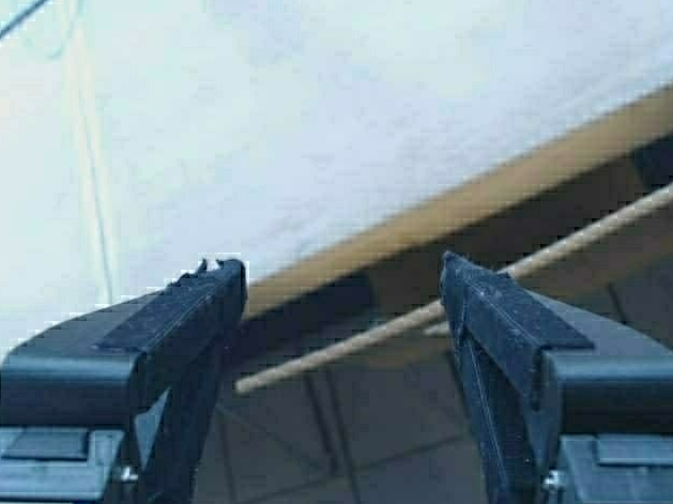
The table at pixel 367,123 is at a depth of 59.1 centimetres.
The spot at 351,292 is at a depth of 136.4 centimetres.
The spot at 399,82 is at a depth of 58.4 centimetres.
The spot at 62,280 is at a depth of 72.4 centimetres.
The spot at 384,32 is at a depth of 60.4 centimetres.
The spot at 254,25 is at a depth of 68.4 centimetres.
